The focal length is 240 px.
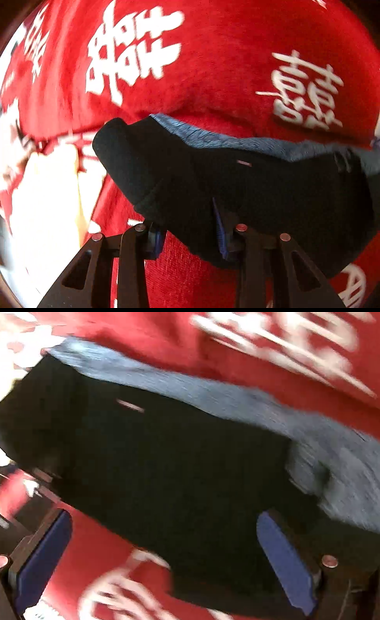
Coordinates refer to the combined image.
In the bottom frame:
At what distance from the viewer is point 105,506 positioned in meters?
0.245

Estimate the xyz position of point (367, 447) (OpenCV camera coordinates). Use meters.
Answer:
(0.155, -0.012, 0.165)

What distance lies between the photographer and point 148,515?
0.235m

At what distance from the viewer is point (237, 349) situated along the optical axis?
214mm

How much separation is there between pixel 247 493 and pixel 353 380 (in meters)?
0.143

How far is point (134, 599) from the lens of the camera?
0.874ft

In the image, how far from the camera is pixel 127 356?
0.922 ft

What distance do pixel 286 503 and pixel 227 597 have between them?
0.098 m

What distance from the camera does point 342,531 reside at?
0.533ft

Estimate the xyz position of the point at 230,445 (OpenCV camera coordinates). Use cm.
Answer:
(3.7, -1.9, 21.5)

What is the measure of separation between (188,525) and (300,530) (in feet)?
0.331

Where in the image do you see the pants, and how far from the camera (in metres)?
(169,472), 0.233 metres

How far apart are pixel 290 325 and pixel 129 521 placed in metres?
0.241

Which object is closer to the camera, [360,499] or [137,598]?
[360,499]

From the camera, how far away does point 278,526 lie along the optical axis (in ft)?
0.314

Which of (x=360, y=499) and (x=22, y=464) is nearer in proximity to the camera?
(x=360, y=499)

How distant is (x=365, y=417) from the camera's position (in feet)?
0.620

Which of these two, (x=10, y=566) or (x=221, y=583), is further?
(x=221, y=583)
